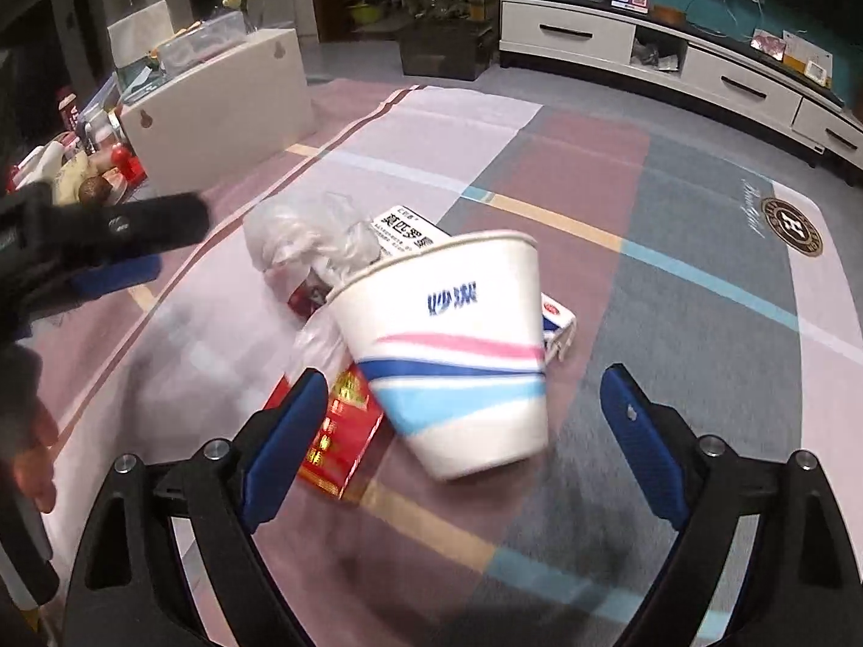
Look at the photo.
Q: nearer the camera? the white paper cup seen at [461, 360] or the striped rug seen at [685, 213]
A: The white paper cup.
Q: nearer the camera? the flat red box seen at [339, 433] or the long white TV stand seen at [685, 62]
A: The flat red box.
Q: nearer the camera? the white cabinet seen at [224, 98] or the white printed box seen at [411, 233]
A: The white printed box.
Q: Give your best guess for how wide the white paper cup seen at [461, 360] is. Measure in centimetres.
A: 6.9 cm.
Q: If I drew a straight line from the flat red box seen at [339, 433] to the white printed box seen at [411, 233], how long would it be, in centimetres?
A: 12.1 cm.
